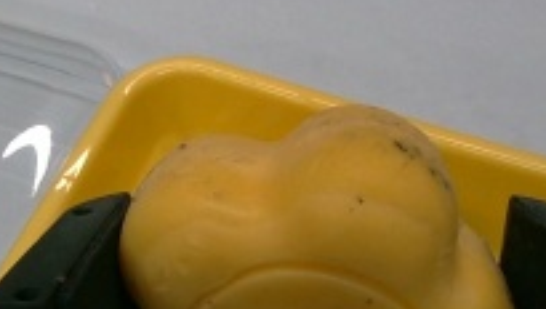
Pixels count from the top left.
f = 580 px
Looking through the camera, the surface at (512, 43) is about 206 mm away.
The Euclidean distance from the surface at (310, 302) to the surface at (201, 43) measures 148 mm.
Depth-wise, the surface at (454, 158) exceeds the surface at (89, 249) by 66 mm.
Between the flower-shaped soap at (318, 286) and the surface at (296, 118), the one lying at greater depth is the surface at (296, 118).
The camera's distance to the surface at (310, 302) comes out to 73 mm.
